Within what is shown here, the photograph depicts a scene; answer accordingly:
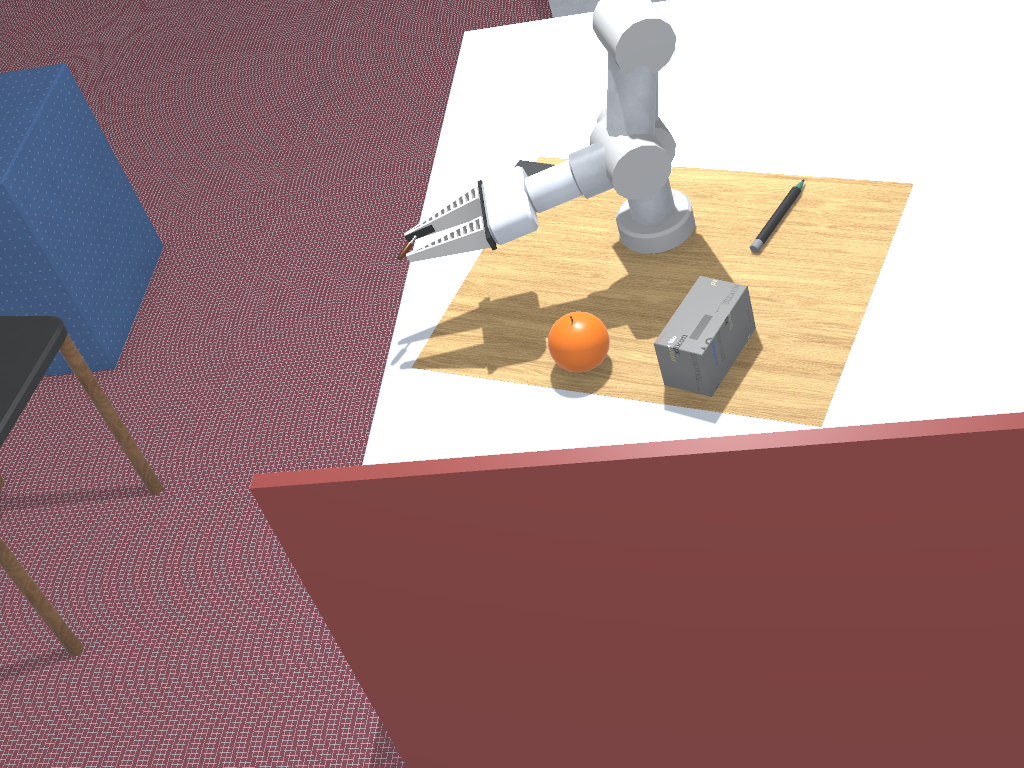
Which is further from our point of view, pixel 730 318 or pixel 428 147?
pixel 428 147

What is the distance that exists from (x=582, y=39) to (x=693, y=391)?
0.82 meters

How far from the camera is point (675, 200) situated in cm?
207.8

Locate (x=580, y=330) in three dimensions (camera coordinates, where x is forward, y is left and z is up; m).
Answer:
(1.899, -0.083, 0.065)

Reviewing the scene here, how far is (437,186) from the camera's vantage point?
2292 millimetres

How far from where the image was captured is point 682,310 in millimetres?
1871

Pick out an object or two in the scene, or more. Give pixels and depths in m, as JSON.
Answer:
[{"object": "box", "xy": [705, 336], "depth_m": 1.831}]

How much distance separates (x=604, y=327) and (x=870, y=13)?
0.76 m

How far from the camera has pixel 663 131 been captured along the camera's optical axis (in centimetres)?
194.6

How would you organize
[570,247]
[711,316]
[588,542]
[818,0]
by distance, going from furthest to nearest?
[818,0] → [570,247] → [711,316] → [588,542]

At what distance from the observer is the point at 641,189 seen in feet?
6.29

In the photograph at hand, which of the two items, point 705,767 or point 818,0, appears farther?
point 818,0

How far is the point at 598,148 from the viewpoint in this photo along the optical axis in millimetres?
1916

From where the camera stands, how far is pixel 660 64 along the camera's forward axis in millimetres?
1881

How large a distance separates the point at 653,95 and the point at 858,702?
759 millimetres

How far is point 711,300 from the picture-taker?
6.138 ft

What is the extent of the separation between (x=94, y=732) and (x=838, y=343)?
60.65 inches

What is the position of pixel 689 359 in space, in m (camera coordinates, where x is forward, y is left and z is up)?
(1.830, -0.208, 0.029)
